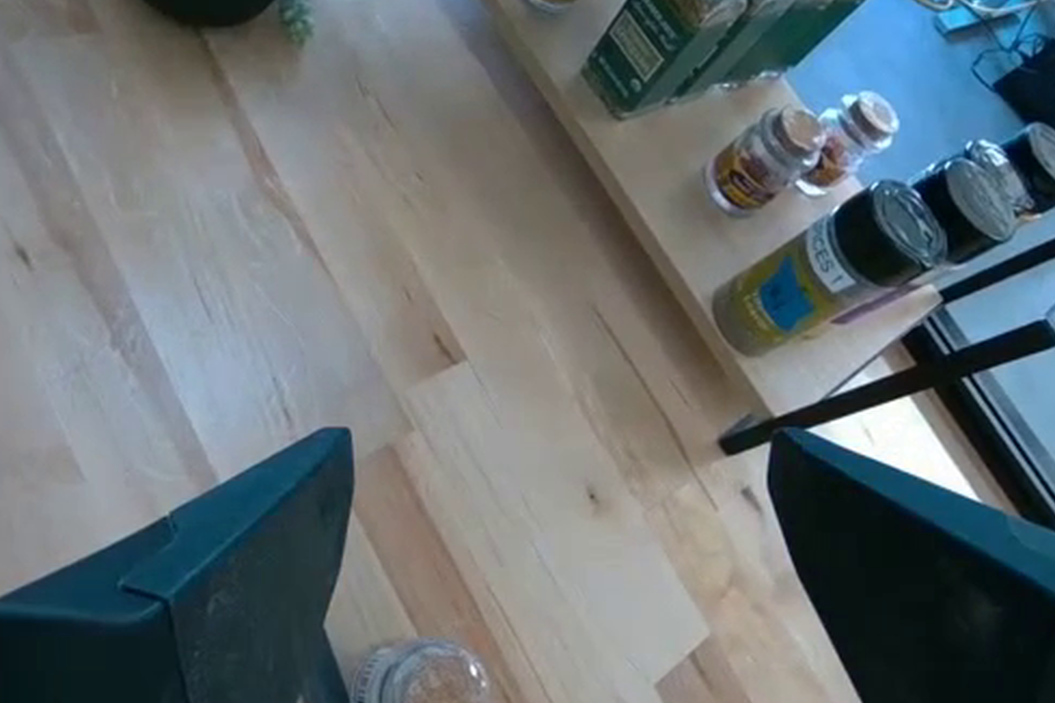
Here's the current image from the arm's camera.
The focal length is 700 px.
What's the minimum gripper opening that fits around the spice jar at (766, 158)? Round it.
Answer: 4 centimeters or so.
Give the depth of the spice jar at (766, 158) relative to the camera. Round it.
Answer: 38 centimeters, roughly.
